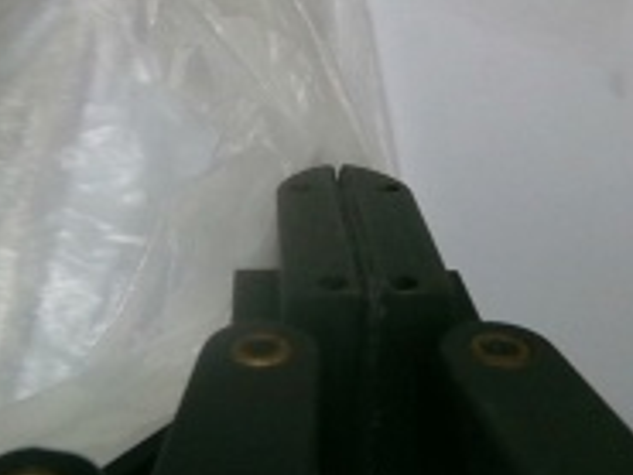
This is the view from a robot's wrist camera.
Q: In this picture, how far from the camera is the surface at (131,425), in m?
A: Roughly 0.091 m
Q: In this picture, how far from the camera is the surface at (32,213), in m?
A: Roughly 0.104 m
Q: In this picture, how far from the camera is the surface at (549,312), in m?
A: Roughly 0.122 m
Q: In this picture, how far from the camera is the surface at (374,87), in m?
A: Roughly 0.123 m
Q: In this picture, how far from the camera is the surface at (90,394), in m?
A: Roughly 0.091 m
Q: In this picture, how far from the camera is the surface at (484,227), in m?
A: Roughly 0.127 m
